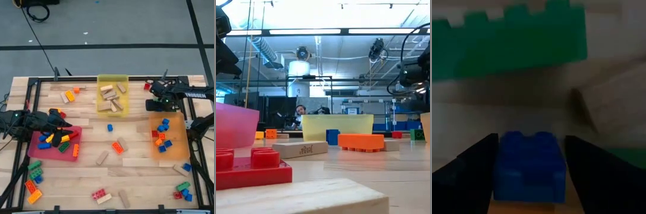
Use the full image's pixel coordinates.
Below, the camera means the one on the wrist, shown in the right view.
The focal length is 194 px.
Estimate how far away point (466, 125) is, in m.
0.113
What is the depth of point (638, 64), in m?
0.090
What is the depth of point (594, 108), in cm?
9.3
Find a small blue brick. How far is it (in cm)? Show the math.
Pixel: (528, 163)
Edges: (494, 165), (566, 168)
Size in pixels = sqrt((566 - 494)^2 + (168 - 165)^2) = 72 px
Physical size ≈ 2.9 cm
Distance = focal length * physical size / size in pixels = 194 * 2.9 / 72 = 7.8 cm
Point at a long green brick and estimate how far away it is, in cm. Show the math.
Pixel: (501, 46)
Edges: (497, 18), (505, 71)
Size in pixels = sqrt((505 - 497)^2 + (71 - 18)^2) = 54 px
Physical size ≈ 1.9 cm
Distance = focal length * physical size / size in pixels = 194 * 1.9 / 54 = 6.8 cm
